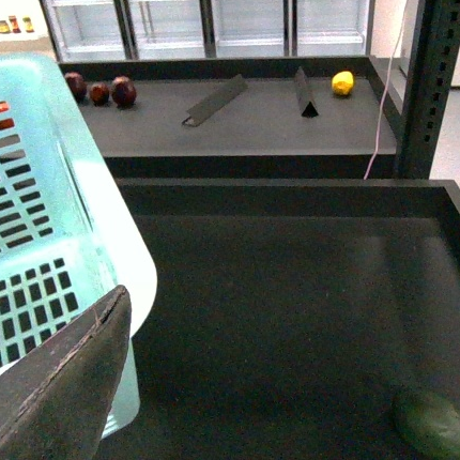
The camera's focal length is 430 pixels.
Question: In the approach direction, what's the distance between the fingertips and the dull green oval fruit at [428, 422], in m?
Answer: Approximately 0.184 meters.

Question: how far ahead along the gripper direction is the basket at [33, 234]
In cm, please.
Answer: About 27.1 centimeters along the axis.

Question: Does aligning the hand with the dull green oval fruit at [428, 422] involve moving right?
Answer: yes

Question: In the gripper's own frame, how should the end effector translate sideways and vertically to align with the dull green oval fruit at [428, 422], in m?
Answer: Move 0.149 meters to the right and 0.328 meters down.

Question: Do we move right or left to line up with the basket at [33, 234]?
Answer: The basket at [33, 234]? left.

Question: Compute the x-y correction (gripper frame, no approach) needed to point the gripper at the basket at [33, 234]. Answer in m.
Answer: To center the basket at [33, 234] on the tool axis, the gripper moves 0.242 meters to the left and 0.162 meters down.

